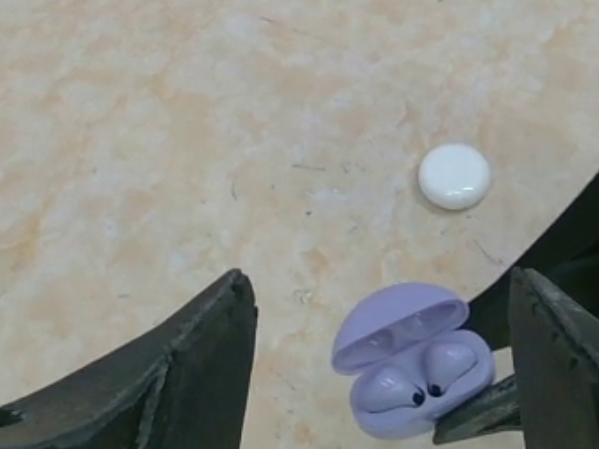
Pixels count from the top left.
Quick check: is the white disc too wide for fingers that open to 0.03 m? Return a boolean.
True
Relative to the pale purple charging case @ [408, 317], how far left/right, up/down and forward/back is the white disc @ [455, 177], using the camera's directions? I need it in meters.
0.042 m right, 0.051 m up and 0.257 m forward.
